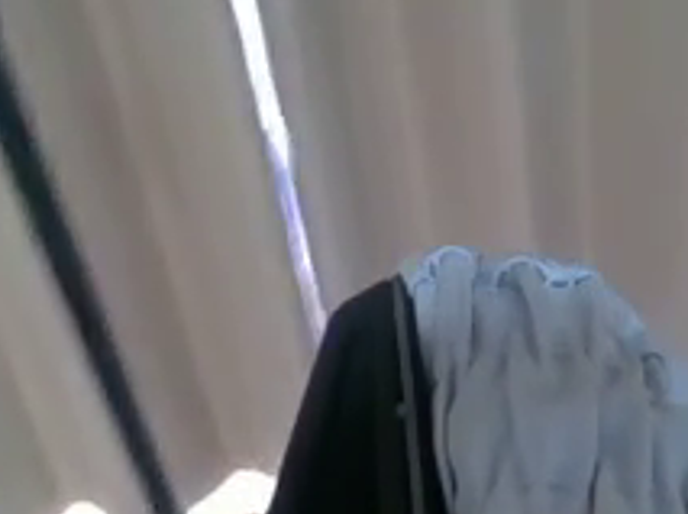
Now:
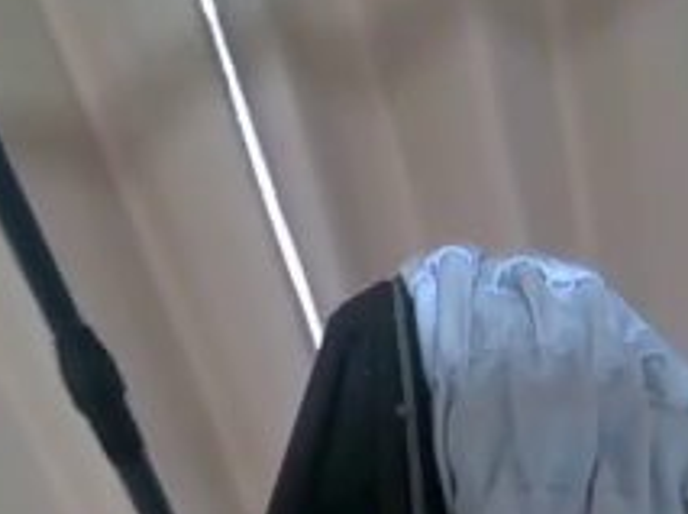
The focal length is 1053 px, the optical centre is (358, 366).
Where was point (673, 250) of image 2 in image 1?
out of view
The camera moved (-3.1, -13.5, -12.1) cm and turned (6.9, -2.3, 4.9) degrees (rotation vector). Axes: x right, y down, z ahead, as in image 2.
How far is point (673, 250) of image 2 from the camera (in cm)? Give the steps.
Same point in image 1: out of view, so can't triangulate
Depth by eye ≈ 95.4 cm
